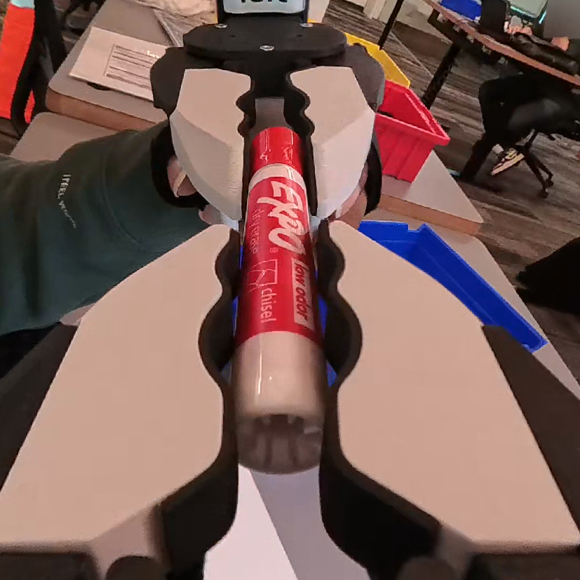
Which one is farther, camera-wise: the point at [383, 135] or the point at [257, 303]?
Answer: The point at [383, 135].
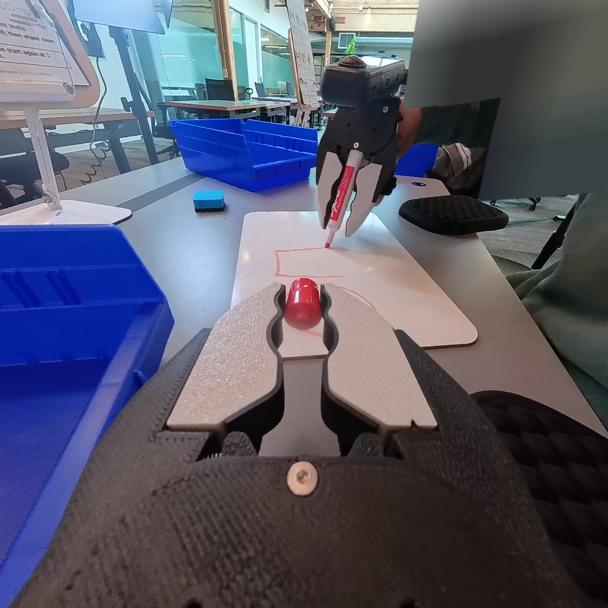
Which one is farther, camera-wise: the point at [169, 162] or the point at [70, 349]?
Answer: The point at [169, 162].
